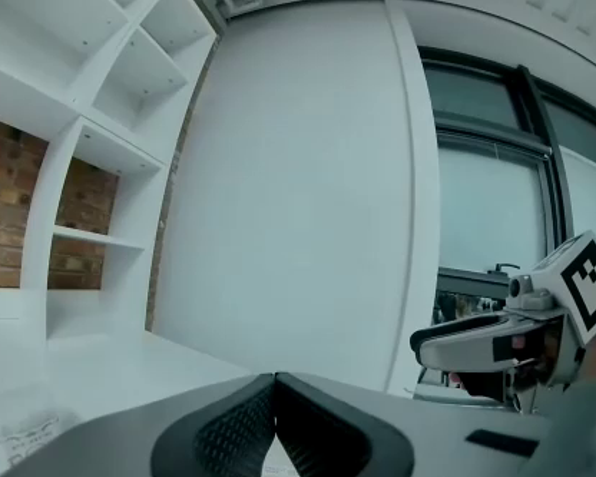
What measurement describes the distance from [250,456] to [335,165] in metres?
0.865

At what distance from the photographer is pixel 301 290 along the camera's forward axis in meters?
0.755

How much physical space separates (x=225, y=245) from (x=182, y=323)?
0.405 metres

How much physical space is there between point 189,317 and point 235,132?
87.3cm

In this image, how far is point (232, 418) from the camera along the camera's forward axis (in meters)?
0.060

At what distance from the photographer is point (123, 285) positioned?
0.516m

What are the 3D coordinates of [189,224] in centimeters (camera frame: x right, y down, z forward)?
(-48.5, -7.6, 91.0)

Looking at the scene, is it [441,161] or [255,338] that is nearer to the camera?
[255,338]

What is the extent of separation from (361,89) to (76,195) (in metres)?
1.178

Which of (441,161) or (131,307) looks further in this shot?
(441,161)

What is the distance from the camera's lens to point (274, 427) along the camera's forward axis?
84 millimetres

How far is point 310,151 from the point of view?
86.0cm

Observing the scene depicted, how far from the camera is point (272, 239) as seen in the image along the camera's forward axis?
0.816 m

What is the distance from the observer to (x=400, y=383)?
0.605 metres

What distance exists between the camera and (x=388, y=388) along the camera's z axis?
1.994ft

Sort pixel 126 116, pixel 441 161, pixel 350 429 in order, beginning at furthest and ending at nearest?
pixel 441 161 → pixel 126 116 → pixel 350 429

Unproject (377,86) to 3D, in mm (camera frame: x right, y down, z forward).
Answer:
(358, -672, 868)

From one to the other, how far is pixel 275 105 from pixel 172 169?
58.1 cm

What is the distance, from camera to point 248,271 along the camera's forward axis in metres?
0.808

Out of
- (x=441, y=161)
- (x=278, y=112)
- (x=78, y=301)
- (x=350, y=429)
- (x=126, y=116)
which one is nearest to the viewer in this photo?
(x=350, y=429)

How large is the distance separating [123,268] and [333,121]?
3.095 feet

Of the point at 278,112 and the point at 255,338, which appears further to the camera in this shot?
the point at 278,112

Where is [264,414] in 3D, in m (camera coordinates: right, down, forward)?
(-0.014, 0.081, 0.079)
